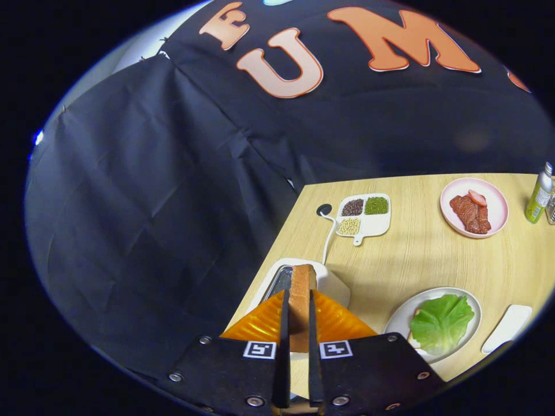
greater camera distance (the surface at (219,218), the white divided tray @ (378,222)) ... The surface at (219,218)
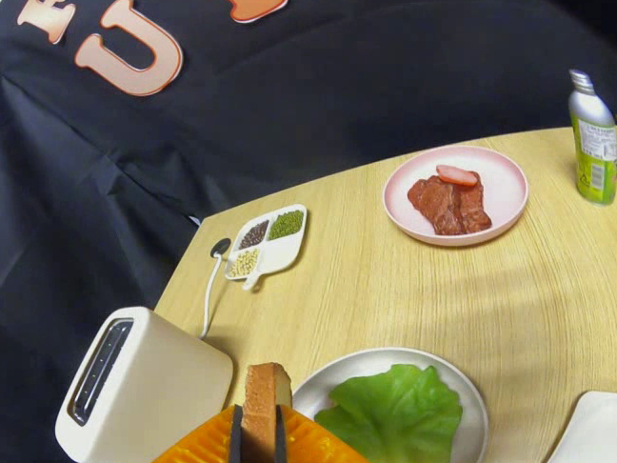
greater camera distance (the surface at (26,348), the toaster @ (141,391)) ... The surface at (26,348)
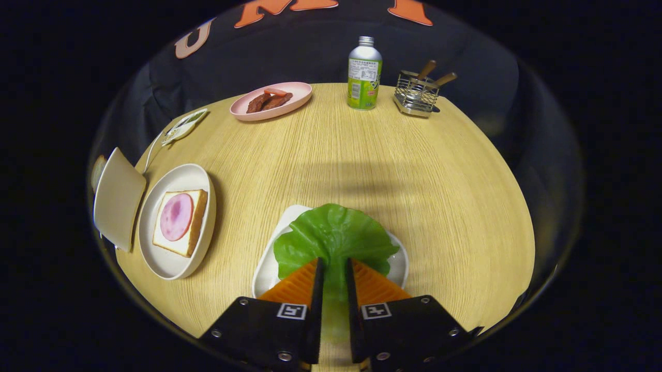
greater camera distance (the lettuce leaf @ (333,238), the surface at (223,117)) ... The surface at (223,117)
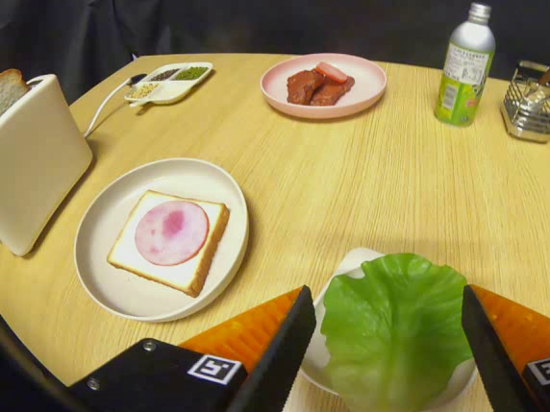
greater camera distance (the divided seasoning tray @ (168,83), the round pink ham slice @ (170,232)) ... The divided seasoning tray
